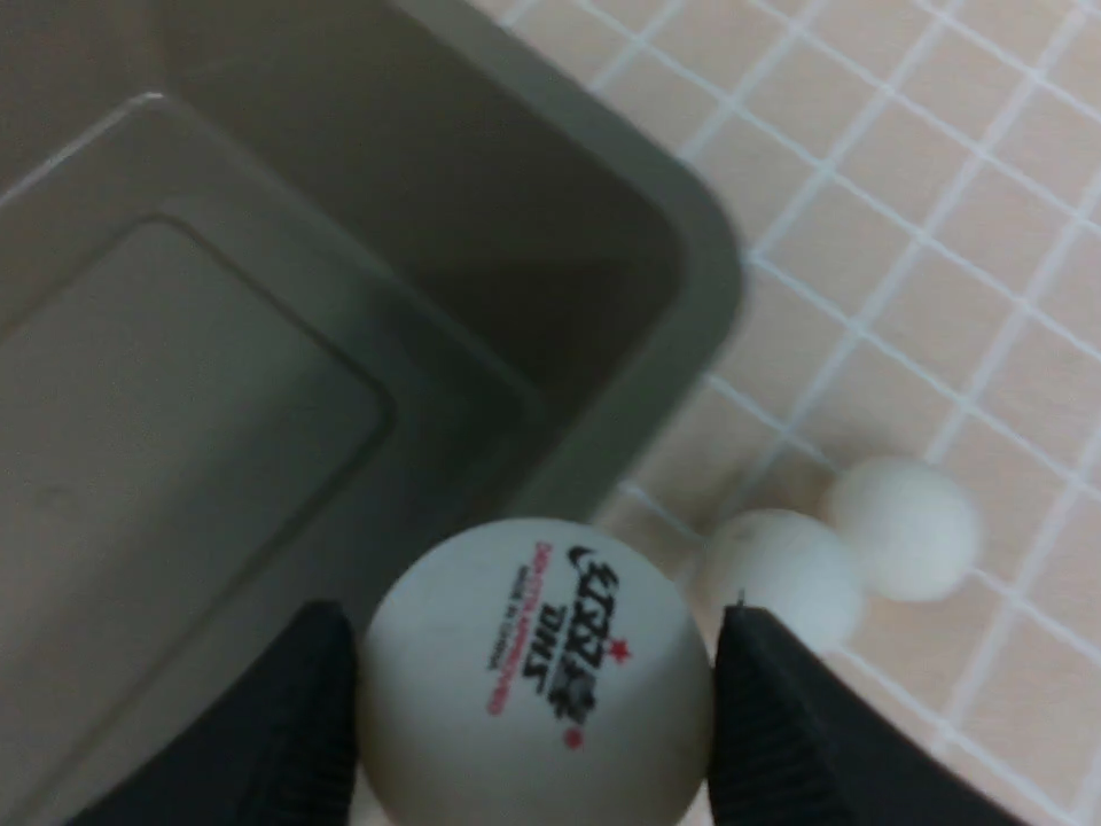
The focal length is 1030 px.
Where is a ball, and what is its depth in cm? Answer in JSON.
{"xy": [537, 690], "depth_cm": 9.8}
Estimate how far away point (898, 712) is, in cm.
28.2
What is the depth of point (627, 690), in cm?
10.0
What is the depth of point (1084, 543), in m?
0.311
